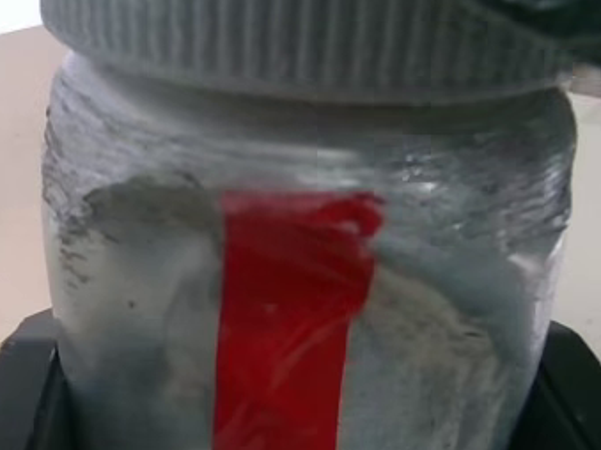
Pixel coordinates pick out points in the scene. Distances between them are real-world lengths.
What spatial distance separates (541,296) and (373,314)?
0.056 ft

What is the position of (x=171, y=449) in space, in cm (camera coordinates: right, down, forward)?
(-1.2, 2.1, 6.4)

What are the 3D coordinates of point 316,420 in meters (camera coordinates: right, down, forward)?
(0.001, 0.017, 0.061)

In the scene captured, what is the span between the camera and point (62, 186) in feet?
0.199

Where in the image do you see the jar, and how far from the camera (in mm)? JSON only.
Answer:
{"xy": [302, 385], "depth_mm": 59}

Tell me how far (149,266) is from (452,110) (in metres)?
0.027

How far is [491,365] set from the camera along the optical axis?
64 millimetres

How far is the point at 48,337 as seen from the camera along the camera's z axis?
0.238 feet

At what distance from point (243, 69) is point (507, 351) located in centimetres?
3.4

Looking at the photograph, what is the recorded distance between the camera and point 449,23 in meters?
0.055

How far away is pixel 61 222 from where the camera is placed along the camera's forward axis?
6.1 centimetres

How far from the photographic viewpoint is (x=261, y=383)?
0.059 meters

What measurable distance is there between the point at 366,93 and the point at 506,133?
0.044 ft

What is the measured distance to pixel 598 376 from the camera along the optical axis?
7.4 centimetres

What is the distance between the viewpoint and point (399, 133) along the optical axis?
57mm
